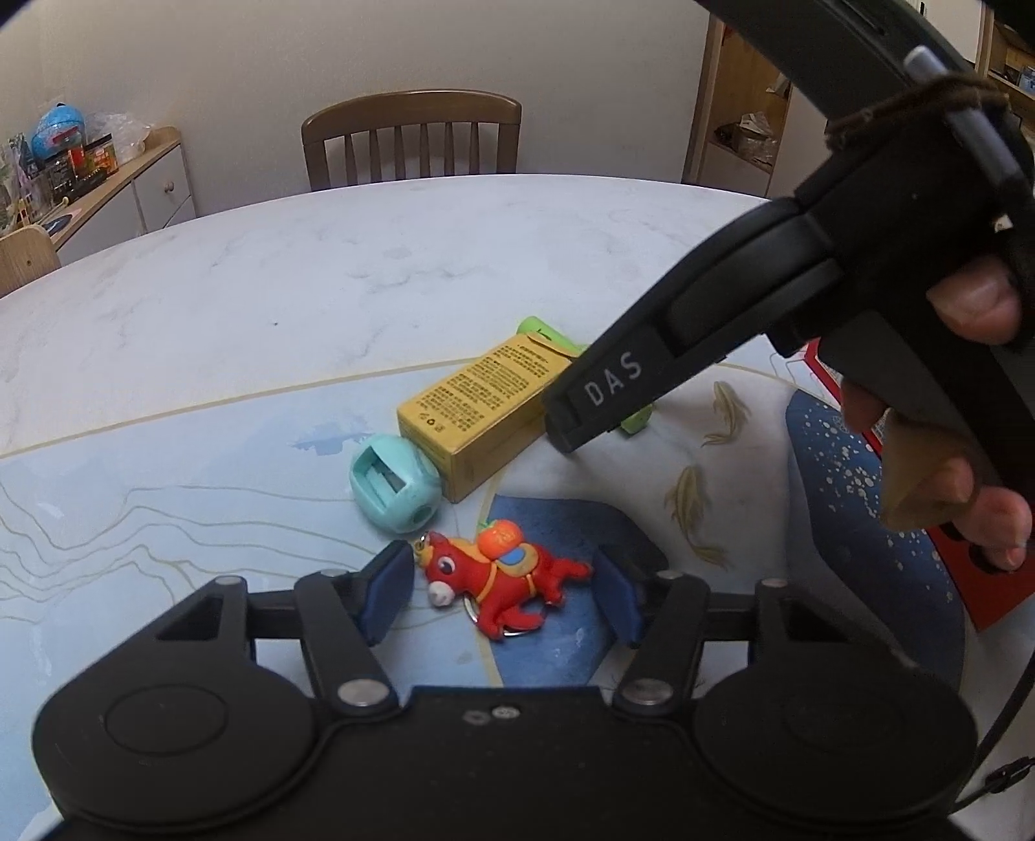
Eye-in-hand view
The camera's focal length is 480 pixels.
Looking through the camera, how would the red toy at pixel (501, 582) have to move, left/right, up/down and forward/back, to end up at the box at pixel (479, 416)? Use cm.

left 0.8, then up 5.4, then forward 2.7

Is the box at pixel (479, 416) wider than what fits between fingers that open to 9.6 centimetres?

no

